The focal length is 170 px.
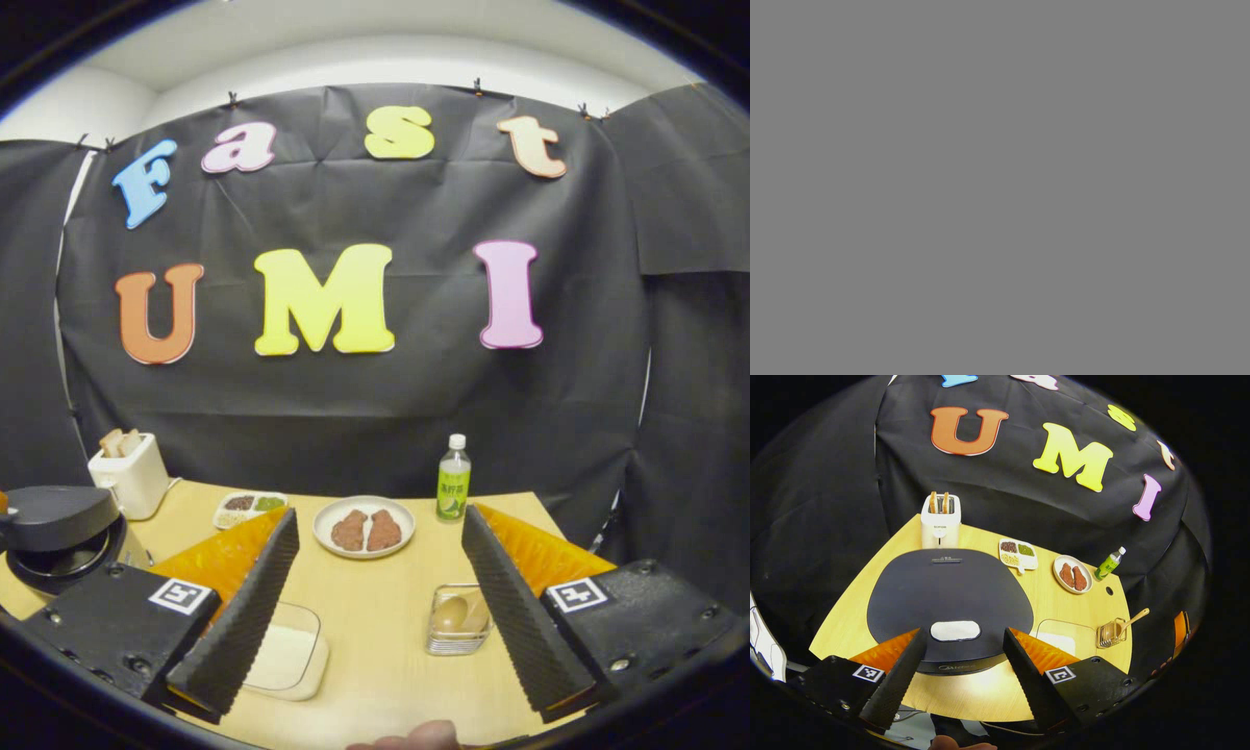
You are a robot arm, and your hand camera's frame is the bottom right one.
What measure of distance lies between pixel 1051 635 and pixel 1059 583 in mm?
229

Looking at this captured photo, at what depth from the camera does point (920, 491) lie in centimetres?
62.7

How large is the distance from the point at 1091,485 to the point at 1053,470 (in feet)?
0.614

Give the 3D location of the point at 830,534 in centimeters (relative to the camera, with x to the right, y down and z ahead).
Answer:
(-71.5, -14.3, 42.2)

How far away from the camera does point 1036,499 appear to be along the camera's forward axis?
0.663 meters

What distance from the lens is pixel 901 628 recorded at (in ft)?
0.443

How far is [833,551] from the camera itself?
18.51 inches

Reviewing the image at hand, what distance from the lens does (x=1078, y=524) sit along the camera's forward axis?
71.9 centimetres

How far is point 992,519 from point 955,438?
0.447m

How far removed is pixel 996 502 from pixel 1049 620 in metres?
0.560

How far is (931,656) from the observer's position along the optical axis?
0.122m

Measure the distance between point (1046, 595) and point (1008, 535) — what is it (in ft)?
1.338

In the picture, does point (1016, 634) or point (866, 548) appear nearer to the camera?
point (1016, 634)

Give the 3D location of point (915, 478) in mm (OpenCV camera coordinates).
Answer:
(-350, -428, 570)

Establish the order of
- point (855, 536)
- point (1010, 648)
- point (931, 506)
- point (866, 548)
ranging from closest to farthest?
point (1010, 648) → point (931, 506) → point (855, 536) → point (866, 548)

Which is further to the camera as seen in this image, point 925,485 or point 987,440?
point 925,485

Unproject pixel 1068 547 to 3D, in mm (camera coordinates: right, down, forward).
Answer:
(363, -90, 822)

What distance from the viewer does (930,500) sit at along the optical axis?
464 millimetres

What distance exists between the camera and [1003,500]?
67.3 cm

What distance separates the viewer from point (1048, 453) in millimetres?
507

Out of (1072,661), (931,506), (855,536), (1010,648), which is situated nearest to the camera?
(1072,661)

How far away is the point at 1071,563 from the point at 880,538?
0.971 metres

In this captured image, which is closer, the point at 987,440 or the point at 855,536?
the point at 987,440
